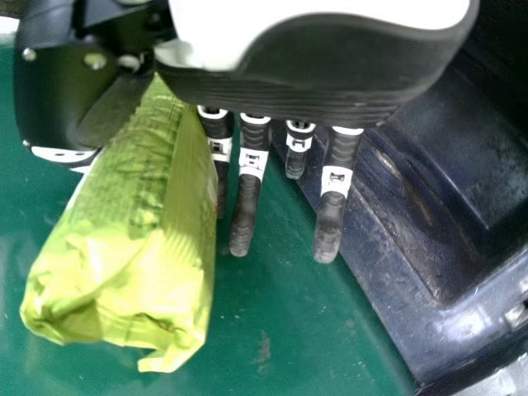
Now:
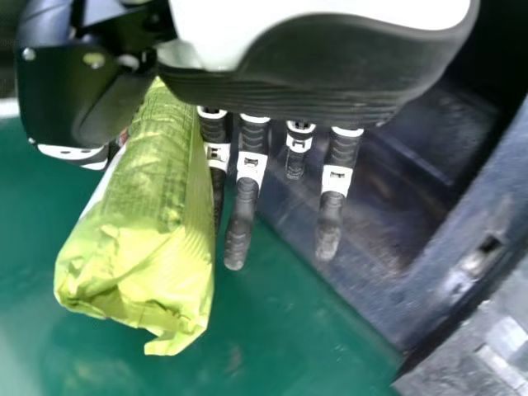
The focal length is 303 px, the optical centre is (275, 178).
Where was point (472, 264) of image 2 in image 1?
[513, 315]
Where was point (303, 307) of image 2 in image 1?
[337, 314]
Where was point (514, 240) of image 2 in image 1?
out of view
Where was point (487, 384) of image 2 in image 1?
out of view
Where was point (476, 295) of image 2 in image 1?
[512, 347]
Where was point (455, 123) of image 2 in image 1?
[510, 170]
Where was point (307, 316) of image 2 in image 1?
[339, 324]
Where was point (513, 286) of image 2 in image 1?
out of view
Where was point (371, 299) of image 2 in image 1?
[405, 323]
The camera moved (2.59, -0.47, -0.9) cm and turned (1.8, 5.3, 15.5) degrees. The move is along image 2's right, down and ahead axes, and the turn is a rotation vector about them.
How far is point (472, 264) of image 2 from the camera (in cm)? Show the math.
Same point in image 1: (513, 315)
Lens distortion: too large to triangulate
Estimated depth ≈ 13.6 cm
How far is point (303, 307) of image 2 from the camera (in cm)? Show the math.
Same point in image 1: (337, 314)
Lens distortion: too large to triangulate
Estimated depth ≈ 17.9 cm
